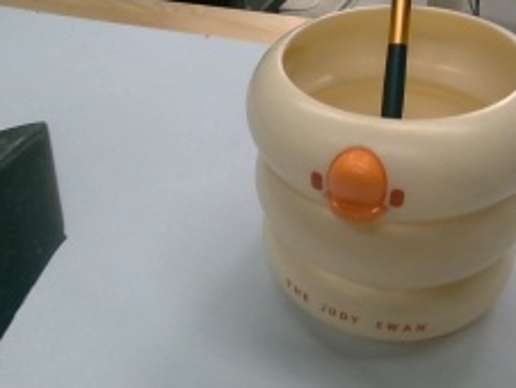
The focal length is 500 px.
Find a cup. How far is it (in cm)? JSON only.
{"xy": [402, 170], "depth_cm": 13.2}
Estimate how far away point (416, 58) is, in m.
0.20
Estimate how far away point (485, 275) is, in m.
0.17
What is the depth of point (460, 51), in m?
0.19
